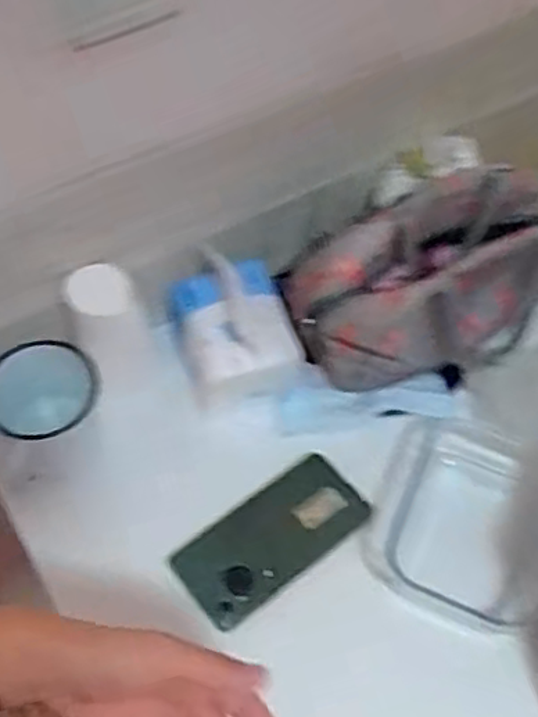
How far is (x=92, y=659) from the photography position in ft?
1.388

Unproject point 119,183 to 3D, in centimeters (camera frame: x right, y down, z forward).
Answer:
(-12.1, -14.0, 63.4)

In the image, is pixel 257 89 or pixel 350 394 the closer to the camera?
pixel 257 89

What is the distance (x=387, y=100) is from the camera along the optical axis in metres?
0.761

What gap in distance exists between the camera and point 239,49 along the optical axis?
0.598 m

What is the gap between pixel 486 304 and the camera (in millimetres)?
712

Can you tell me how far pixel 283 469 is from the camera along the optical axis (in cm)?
73.5

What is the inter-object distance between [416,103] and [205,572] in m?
0.483

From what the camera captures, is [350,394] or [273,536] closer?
[273,536]

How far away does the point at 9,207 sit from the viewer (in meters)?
0.588

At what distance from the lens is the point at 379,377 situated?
2.446 ft

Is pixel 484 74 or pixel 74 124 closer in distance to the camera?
pixel 74 124

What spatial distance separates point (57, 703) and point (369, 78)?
0.559m

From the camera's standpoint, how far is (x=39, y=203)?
1.961 feet

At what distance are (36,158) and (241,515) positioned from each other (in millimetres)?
332

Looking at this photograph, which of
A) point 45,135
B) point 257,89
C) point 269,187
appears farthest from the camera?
point 269,187

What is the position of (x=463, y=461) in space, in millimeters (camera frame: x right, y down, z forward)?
(170, 91, 731)

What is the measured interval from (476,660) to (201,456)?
0.279 meters

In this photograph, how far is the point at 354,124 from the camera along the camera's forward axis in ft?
2.495

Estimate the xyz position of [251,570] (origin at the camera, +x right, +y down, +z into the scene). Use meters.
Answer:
(-0.016, 0.172, 0.650)

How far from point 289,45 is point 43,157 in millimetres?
205

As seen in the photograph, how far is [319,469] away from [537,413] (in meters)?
0.195

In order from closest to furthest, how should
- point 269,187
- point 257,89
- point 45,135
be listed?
point 45,135 → point 257,89 → point 269,187
